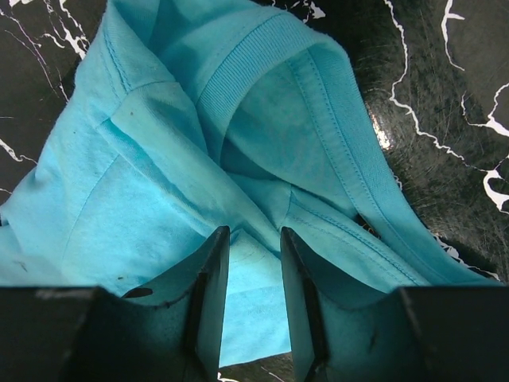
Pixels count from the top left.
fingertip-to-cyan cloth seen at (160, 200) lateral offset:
Left by 5 cm.
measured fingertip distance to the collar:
7 cm.
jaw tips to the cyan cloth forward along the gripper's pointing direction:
2 cm.
